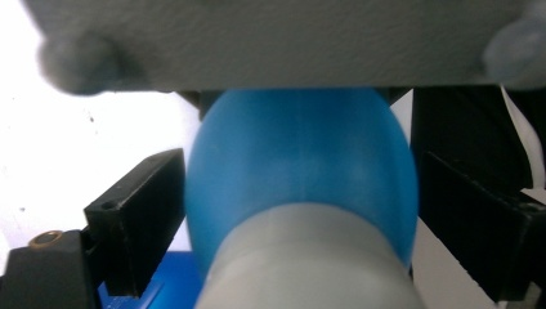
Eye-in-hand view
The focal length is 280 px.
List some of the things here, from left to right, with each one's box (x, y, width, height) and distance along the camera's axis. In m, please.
blue plastic object: [98, 252, 104, 57], 0.265 m
black fabric: [412, 86, 120, 107], 0.312 m

